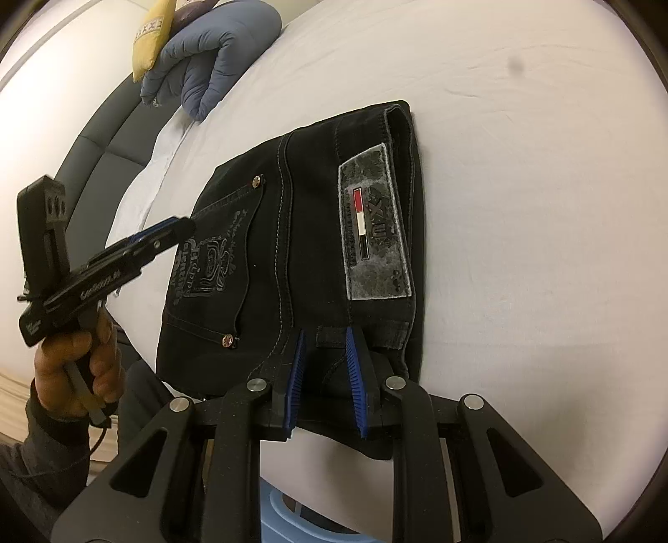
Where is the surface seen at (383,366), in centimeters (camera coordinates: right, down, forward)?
(2.0, 3.4, 8.9)

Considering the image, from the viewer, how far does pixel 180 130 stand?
103.9cm

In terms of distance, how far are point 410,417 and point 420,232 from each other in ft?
0.313

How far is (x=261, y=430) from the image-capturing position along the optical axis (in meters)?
0.063

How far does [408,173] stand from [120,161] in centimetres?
188.8

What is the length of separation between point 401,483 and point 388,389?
34mm

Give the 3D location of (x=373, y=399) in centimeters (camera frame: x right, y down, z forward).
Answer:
(1.4, 3.9, 7.1)

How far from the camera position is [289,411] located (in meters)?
0.069

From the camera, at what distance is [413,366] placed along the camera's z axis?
0.363 feet

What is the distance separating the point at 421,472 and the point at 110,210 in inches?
70.64

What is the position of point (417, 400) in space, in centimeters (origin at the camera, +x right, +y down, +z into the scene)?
(2.6, 3.8, 6.8)

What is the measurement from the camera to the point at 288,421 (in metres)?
0.065

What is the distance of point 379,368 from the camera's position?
3.44 inches

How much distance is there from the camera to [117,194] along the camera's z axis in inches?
46.35

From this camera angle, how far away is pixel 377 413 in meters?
0.067

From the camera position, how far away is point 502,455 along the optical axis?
4.6cm

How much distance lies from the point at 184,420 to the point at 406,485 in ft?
0.198

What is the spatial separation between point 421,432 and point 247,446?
4.4 cm
